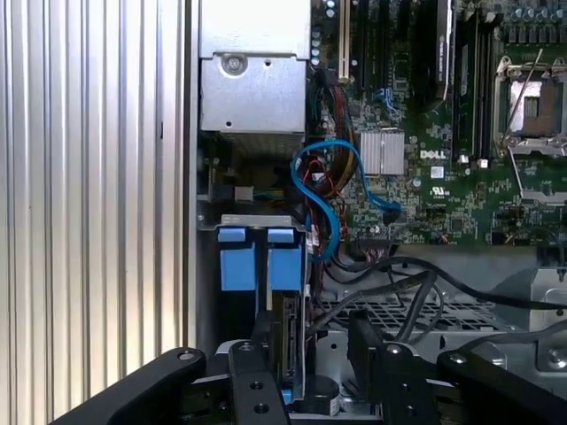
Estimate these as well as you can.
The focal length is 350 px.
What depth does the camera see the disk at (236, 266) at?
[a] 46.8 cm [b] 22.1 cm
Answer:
[b] 22.1 cm
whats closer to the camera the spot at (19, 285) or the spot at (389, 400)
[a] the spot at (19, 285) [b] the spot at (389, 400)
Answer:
[b] the spot at (389, 400)
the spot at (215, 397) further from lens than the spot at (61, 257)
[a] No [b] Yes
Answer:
[a] No
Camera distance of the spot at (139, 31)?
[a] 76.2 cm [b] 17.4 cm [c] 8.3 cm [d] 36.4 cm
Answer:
[d] 36.4 cm
